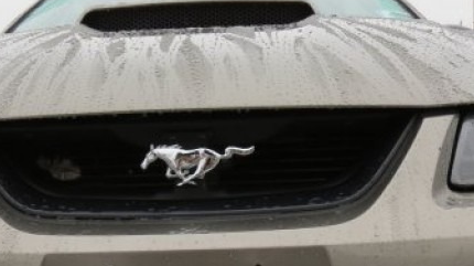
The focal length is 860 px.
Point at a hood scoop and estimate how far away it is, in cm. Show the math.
Pixel: (197, 16)
Opposite edges: (79, 21), (312, 11)
Apparent size = √((312 − 79)² + (21 − 11)²) = 233 px
Actual size ≈ 62.9 cm
Distance = focal length × actual size / apparent size = 860 × 62.9 / 233 = 232.2 cm
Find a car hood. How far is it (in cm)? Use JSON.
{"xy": [204, 75], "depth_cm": 157.3}
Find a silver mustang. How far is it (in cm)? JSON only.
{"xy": [204, 257], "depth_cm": 138.9}
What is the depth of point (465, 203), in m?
1.462
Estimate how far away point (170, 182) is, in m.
1.535
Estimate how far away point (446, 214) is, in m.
1.434
